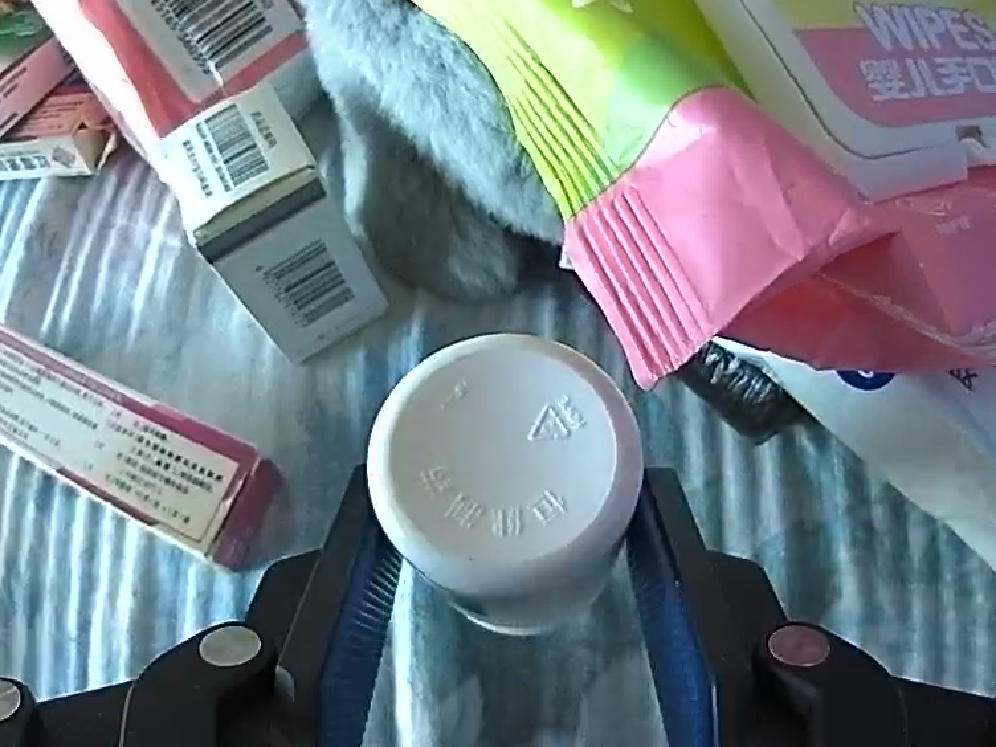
Someone named the side of the white bottle at (506,486) that the wipes pack is on and got it right. Which side did they name, right or left? -> right
If the wrist camera were aimed at the wipes pack, which way should it pan to aim at the white bottle at (506,486), left or right? -> left
Scanning the photo bottom row first and moving up, which gets encountered later, the white bottle at (506,486) or the wipes pack? -> the wipes pack
Looking from the bottom of the picture upward, is the wipes pack seen earlier than the white bottle at (506,486)? -> no
